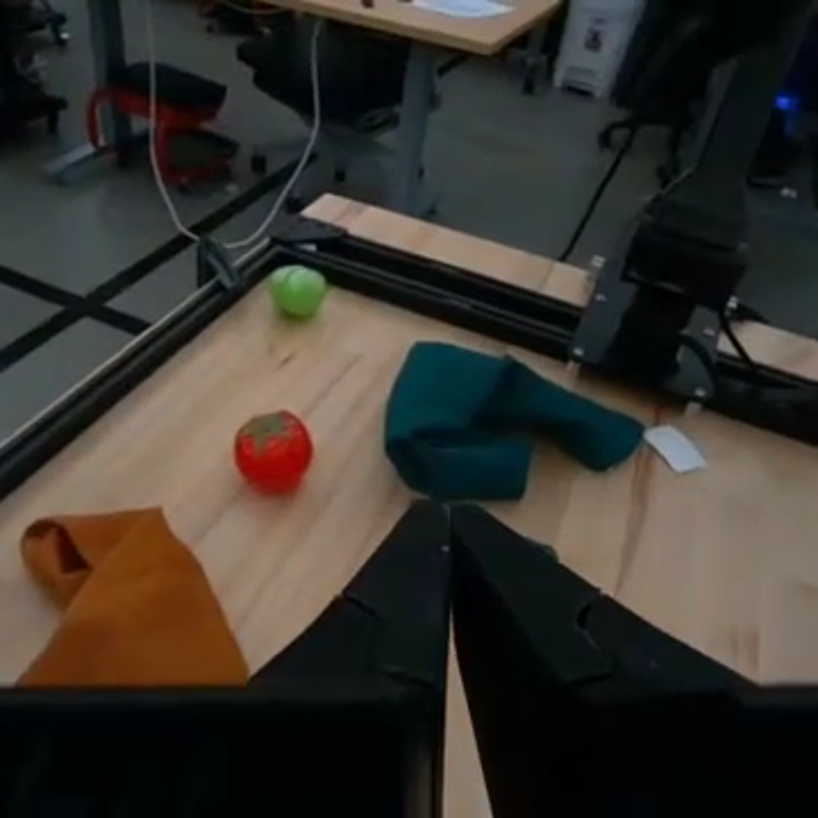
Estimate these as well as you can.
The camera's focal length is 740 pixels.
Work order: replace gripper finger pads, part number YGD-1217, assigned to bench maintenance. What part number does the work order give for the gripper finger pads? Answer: YGD-1217
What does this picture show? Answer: A robot gripper is held over a light wooden tabletop with two cloths and two round, fruit-like objects on it, in a room with desks and chairs.
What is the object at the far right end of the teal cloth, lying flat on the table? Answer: It is a small, flat white piece that looks like paper or card.
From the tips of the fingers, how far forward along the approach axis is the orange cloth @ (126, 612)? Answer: approximately 22.4 centimetres
